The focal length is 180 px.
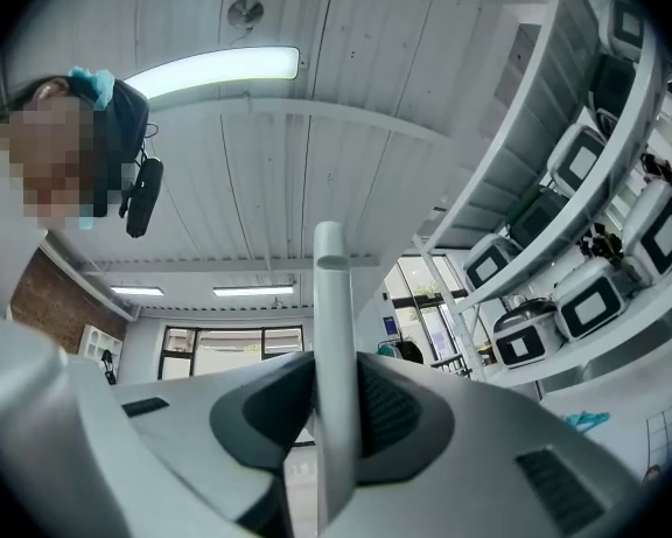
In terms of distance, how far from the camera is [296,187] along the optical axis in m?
1.552

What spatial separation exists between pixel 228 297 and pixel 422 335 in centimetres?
422.6

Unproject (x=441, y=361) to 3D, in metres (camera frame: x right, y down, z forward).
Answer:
(2.015, 1.794, 2.885)

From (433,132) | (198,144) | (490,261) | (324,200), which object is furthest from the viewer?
(324,200)

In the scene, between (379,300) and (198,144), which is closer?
(198,144)

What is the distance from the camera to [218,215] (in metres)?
1.595

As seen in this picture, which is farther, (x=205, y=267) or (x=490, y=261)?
(x=205, y=267)

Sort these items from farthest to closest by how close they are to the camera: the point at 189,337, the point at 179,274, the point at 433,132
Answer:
the point at 189,337 > the point at 179,274 > the point at 433,132

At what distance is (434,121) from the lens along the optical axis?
1.172 m

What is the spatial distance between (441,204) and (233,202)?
4839mm

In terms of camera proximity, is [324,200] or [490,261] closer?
[490,261]

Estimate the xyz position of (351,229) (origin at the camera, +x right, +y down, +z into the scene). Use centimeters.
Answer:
(19.6, -49.2, 213.2)

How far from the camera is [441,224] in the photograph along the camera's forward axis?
89.1 centimetres

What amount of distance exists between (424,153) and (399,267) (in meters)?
3.717

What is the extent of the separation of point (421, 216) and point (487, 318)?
4.135m

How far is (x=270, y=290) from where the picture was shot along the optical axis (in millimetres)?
2248

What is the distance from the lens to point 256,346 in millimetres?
3352

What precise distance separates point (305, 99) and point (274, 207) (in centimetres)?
103.2

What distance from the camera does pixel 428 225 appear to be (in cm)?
457.7

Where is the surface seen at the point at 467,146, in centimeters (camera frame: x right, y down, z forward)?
(113.8, -104.4, 109.9)

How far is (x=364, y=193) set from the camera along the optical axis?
1.734 m

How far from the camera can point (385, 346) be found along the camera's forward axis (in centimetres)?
325.7

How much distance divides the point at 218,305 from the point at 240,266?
161.3cm
